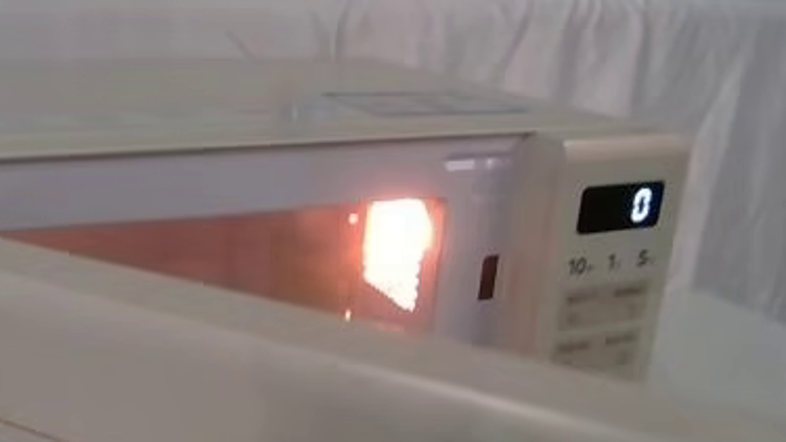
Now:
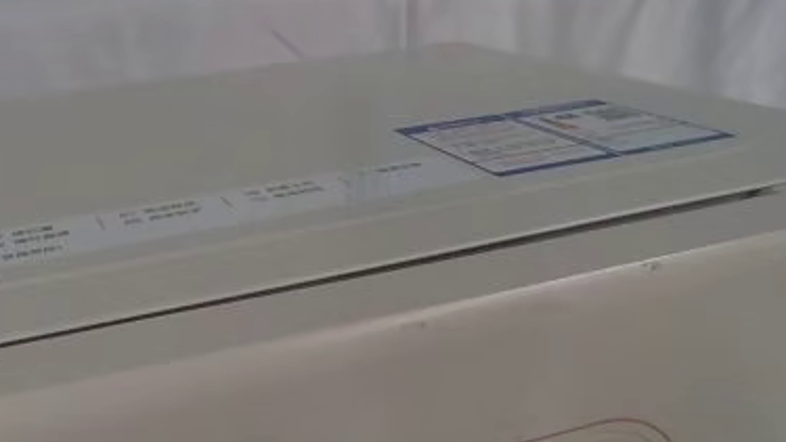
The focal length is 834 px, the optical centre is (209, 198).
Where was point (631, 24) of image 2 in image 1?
[507, 64]
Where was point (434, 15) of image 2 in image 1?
[357, 40]
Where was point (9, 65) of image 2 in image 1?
[31, 40]
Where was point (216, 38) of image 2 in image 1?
[190, 38]
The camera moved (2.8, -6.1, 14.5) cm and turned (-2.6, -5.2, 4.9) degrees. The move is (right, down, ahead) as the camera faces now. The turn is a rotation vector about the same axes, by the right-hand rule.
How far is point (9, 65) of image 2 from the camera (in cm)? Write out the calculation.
Same point in image 1: (31, 40)
Lens distortion: small
Without the rotation = (31, 40) rotated by (2.6, 5.2, -4.9) degrees = (93, 16)
Parallax in x = 93 - 9 = 84 px
Pixels from centre = 93 - 209 = -116 px
Depth = (focal length * move right - pixels from centre * move ahead) / parallax = (834 * 2.8 - (-116) * 14.5) / 84 = (2335.2 - (-1682)) / 84 = 4017.2 / 84 = 47.8 cm
